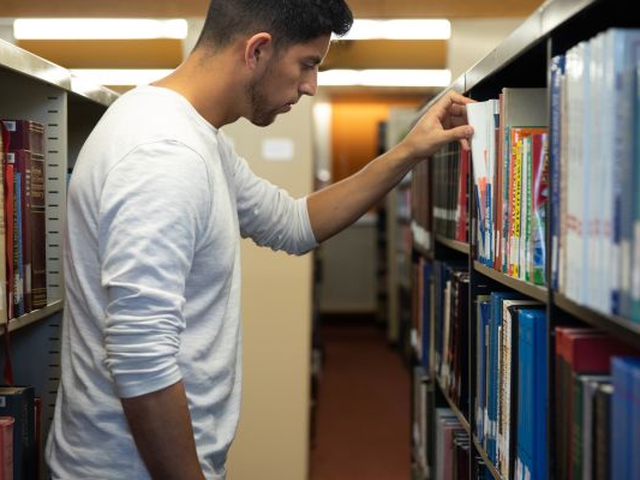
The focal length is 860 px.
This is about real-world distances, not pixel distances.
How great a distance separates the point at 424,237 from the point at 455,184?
0.82 m

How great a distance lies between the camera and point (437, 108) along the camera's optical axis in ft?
6.17

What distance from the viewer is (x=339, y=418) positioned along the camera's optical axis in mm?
5374

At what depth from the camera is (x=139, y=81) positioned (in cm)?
670

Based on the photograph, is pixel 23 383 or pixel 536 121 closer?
pixel 536 121

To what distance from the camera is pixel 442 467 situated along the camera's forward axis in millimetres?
2444

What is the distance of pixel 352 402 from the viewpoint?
228 inches

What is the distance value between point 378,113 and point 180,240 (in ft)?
33.7

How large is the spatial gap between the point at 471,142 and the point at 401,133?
522 centimetres

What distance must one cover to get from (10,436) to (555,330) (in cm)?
107

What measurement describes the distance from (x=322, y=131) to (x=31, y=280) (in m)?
8.95

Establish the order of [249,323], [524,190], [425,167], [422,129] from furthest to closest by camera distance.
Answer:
[249,323]
[425,167]
[422,129]
[524,190]

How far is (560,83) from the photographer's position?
1169 millimetres

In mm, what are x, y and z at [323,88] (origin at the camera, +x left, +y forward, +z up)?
(-40, 9384, 1648)

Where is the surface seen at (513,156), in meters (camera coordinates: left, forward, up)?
(-0.33, 1.48, 0.14)

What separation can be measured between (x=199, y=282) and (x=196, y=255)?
0.05 meters

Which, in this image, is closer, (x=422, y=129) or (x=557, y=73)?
(x=557, y=73)

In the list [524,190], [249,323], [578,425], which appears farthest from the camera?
[249,323]

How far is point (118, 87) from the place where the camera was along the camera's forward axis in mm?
4739

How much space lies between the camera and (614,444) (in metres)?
0.96

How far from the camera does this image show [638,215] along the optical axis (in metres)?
0.88

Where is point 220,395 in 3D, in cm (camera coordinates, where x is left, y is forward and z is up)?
(18, 155, -28)
